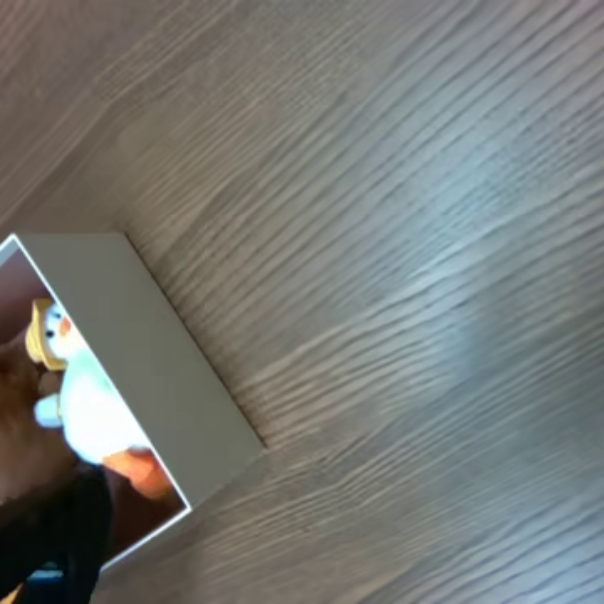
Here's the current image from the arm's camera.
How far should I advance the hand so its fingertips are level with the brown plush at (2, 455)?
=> 0.215 metres.
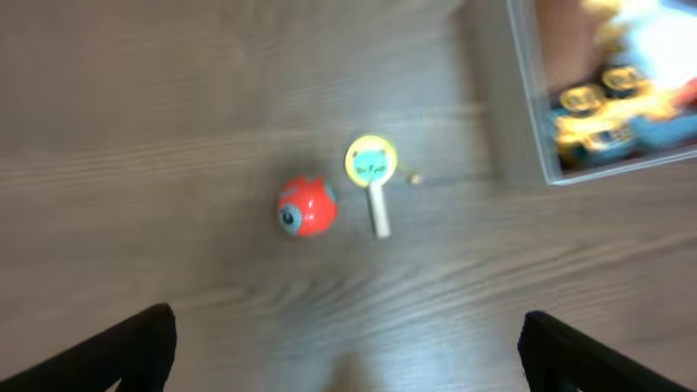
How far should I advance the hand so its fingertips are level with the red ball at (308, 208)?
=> 0.208 metres.
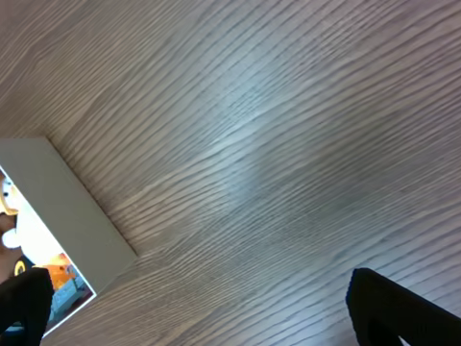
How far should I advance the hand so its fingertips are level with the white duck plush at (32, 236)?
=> 0.201 metres.
